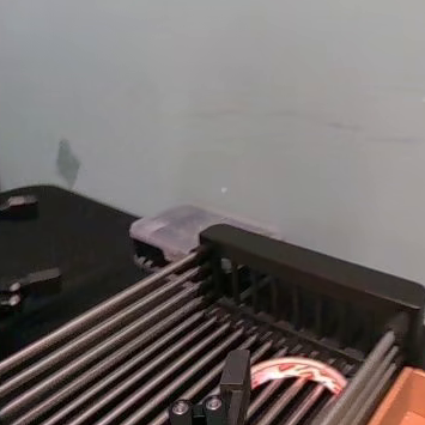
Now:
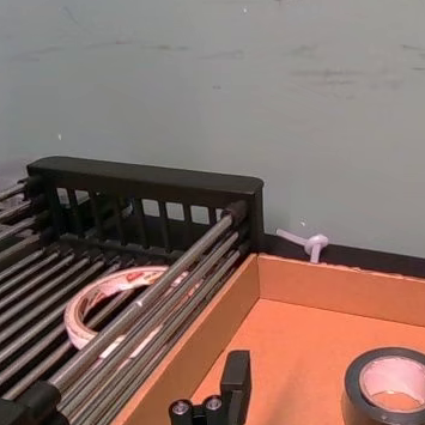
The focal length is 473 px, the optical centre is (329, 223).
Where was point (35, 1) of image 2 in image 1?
[222, 70]
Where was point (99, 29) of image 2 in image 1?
[277, 101]
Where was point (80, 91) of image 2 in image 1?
[250, 154]
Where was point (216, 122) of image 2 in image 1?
[378, 203]
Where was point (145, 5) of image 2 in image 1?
[324, 84]
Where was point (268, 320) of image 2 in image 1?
out of view
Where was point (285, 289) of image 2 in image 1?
out of view
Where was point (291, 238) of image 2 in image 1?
out of view
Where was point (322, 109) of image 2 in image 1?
out of view
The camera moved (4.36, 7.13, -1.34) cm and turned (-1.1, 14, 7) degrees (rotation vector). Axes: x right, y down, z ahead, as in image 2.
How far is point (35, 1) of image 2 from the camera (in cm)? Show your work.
Same point in image 1: (222, 70)
Lens distortion: too large to triangulate
Estimated depth: about 46.3 cm
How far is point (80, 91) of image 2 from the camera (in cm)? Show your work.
Same point in image 1: (250, 154)
Lens distortion: small
Without the rotation = (250, 154) rotated by (1.1, -14, -7) degrees = (114, 157)
Disparity in y = 157 - 91 = 66 px
Pixels from centre = 157 - 223 = -66 px
Depth = (focal length * move down - pixels from centre * move ahead) / disparity = (473 * 7.13 - (-66) * (-1.34)) / 66 = (3372.49 - 88.44) / 66 = 3284.05 / 66 = 49.8 cm
